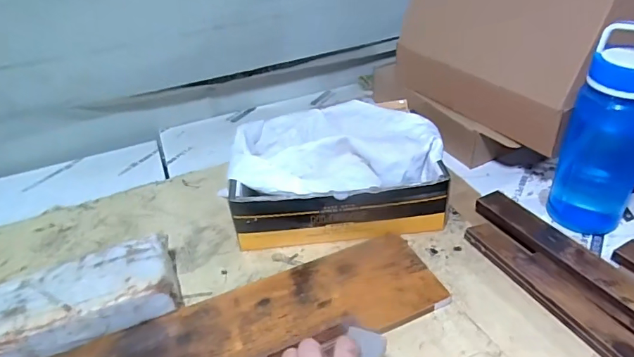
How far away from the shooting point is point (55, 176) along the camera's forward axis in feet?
2.924

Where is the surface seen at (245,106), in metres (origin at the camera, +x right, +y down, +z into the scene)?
(-0.166, -0.166, 1.049)

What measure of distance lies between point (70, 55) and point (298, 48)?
0.466 m

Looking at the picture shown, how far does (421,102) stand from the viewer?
88.2cm

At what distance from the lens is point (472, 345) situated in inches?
19.97

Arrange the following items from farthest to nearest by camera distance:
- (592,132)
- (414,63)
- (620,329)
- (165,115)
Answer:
1. (165,115)
2. (414,63)
3. (592,132)
4. (620,329)

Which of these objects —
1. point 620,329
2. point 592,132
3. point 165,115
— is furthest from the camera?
point 165,115

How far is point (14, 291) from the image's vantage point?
1.784ft

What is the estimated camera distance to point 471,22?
2.685 feet

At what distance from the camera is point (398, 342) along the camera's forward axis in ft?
1.686

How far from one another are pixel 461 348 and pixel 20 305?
1.667 ft

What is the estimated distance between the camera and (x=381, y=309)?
552 millimetres

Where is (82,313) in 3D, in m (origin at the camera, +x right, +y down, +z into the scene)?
(-0.261, 0.151, 0.513)

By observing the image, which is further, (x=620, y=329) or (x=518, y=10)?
(x=518, y=10)

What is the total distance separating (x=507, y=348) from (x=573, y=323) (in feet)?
0.263

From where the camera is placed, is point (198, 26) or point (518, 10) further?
point (198, 26)

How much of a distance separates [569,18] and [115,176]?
87.8cm

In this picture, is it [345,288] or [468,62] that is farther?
[468,62]

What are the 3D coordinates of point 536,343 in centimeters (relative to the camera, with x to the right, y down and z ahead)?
(24.9, 18.8, 50.3)

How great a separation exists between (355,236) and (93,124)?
2.060 feet

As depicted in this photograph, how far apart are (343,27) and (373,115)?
404 millimetres

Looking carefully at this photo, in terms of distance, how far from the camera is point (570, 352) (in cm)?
49.2

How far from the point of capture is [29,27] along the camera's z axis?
2.793 ft
